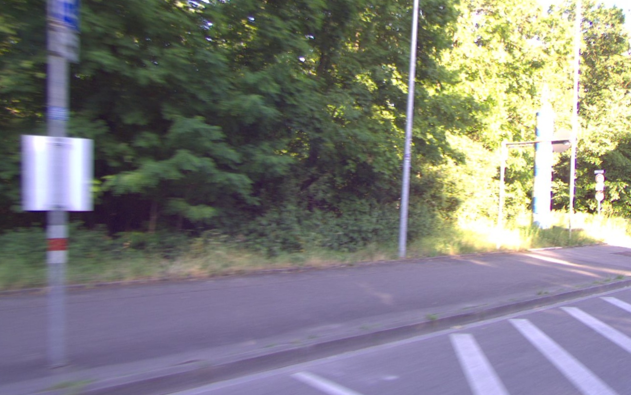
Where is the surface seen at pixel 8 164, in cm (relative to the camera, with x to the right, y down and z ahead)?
(-474, -49, 783)

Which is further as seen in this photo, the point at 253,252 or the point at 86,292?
the point at 253,252

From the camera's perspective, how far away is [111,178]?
777 centimetres

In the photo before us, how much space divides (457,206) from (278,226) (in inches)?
279

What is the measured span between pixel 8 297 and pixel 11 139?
3241 millimetres

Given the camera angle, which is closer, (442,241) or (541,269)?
(541,269)

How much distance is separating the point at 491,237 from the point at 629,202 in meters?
23.3

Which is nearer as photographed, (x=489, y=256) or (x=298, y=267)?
(x=298, y=267)

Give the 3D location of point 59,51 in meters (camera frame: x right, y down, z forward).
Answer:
(-2.05, -1.13, 4.05)

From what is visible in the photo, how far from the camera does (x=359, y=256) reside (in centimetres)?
1019

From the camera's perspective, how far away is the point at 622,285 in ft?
30.0

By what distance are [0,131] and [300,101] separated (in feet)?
17.2

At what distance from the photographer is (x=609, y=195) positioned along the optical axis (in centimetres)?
3173

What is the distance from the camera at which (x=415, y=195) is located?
15688 mm

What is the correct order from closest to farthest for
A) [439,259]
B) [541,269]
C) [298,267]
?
[298,267], [541,269], [439,259]

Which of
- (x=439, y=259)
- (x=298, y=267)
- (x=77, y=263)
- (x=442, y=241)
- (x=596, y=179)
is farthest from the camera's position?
(x=596, y=179)

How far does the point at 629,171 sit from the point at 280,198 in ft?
91.2

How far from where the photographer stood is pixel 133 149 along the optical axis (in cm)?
895

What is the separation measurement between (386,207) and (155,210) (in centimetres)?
718

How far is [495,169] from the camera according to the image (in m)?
17.6

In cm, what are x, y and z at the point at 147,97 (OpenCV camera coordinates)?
(-307, -175, 912)

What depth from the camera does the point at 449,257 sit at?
36.9ft

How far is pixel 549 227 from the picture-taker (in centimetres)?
1538
